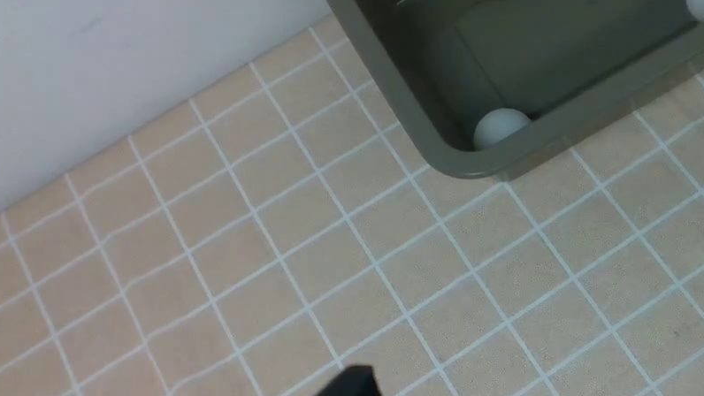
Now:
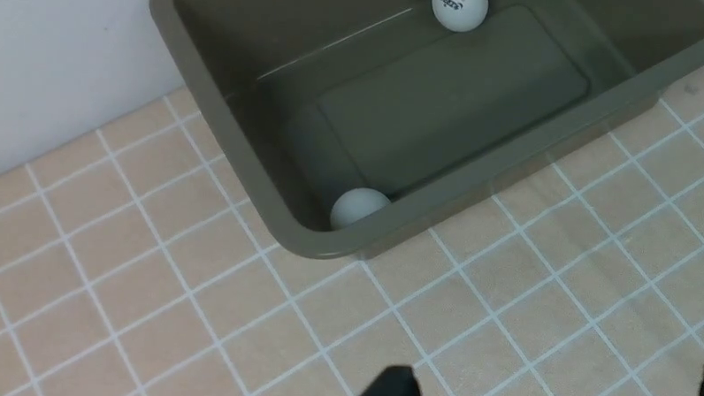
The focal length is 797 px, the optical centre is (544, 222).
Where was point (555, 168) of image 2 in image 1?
[699, 79]
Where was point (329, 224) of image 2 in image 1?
[473, 146]
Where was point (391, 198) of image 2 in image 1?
[531, 117]
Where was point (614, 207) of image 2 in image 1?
out of view
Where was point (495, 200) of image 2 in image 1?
[637, 115]
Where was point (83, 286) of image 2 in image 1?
[249, 212]
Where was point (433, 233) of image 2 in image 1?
[575, 152]
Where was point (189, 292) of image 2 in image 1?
[346, 215]
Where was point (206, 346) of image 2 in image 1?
[364, 266]
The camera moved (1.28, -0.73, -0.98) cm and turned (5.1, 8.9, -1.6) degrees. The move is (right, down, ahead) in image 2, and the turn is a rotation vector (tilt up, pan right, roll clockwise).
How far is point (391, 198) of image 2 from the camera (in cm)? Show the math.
Same point in image 1: (531, 117)
Lens distortion: small
Without the rotation = (531, 117) rotated by (-5.1, -8.9, 1.6) degrees = (408, 186)
Parallax in x = 408 - 391 = 17 px
Pixels from centre = 408 - 544 = -136 px
Depth = (focal length · move right - pixels from centre · move ahead) / parallax = (797 · 1.28 - (-136) · (-0.98)) / 17 = (1020.16 - 133.28) / 17 = 886.88 / 17 = 52.2 cm
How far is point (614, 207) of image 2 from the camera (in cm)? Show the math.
Same point in image 1: out of view, so can't triangulate
Estimated depth ≈ 54.1 cm
